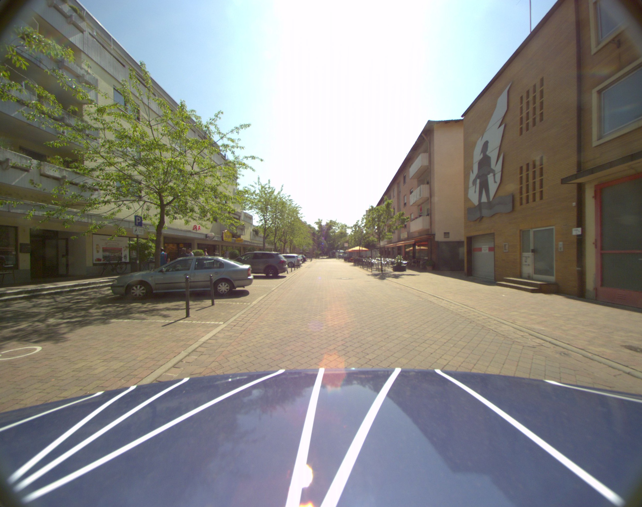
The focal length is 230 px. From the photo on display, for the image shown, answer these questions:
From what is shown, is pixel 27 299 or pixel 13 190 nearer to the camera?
pixel 27 299

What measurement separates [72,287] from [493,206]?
19.1 metres

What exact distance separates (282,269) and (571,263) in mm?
12484

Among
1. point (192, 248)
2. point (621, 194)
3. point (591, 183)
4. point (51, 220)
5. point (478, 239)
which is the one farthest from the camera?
point (192, 248)

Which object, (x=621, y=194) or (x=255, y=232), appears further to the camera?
(x=255, y=232)

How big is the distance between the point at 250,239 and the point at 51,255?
26402mm

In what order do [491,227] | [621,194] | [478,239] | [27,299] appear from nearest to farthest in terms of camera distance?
[621,194], [27,299], [491,227], [478,239]

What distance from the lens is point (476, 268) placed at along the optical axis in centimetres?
1352

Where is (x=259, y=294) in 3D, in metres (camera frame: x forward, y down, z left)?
(9.33, 1.58, 2.60)

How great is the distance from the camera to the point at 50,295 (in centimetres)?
805

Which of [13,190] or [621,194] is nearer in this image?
[621,194]

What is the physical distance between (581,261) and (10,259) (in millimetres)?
21530

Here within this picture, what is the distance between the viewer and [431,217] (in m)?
19.8

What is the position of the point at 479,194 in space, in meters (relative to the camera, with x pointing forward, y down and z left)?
(12.40, -3.38, -8.67)

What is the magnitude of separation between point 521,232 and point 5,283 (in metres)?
21.4

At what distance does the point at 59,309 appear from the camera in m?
6.64

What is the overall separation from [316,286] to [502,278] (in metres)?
8.86

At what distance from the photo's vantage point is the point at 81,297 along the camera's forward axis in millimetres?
8285

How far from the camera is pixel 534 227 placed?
8.85m

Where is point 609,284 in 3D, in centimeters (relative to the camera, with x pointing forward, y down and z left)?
(639, 79, -815)

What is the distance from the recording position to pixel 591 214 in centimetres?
679

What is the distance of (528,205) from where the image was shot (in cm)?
920

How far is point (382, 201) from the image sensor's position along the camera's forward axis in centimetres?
4693
